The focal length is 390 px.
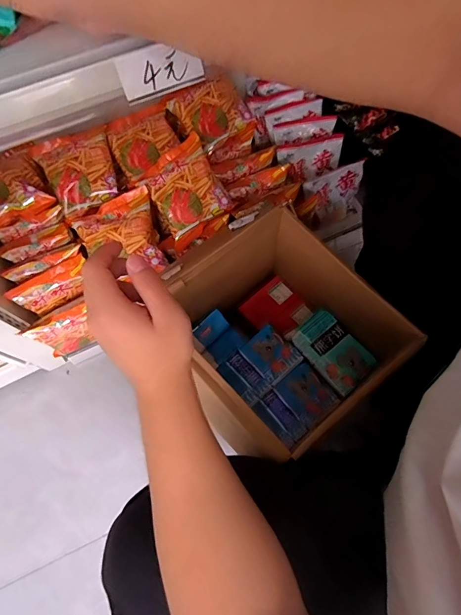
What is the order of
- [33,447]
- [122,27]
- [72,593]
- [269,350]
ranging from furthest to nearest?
1. [33,447]
2. [72,593]
3. [269,350]
4. [122,27]

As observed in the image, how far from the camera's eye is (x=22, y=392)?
0.839 metres

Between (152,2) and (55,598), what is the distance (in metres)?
0.913

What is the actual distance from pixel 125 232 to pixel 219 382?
12.01 inches

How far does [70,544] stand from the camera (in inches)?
29.30

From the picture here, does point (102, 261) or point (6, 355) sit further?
point (6, 355)

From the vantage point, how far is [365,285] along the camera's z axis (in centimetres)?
52.6

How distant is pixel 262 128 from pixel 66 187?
41.0 centimetres

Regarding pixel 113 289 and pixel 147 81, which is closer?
pixel 113 289

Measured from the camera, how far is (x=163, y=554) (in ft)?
1.027

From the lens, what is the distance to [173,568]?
301mm

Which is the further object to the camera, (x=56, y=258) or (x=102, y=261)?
(x=56, y=258)

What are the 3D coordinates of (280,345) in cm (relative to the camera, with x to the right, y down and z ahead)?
(8.5, 6.5, 65.1)

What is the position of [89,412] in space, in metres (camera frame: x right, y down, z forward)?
(-0.301, 0.224, 0.824)

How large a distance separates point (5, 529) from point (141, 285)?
729 millimetres

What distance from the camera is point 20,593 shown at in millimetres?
710

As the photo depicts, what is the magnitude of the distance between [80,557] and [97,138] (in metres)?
0.773

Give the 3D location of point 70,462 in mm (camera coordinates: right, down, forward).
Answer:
(-333, 323, 804)

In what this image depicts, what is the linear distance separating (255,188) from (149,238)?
23.4cm

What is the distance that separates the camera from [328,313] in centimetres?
66.5

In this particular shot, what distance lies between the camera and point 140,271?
0.320 m

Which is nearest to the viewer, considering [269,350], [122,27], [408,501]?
[122,27]

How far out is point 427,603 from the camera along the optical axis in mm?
261
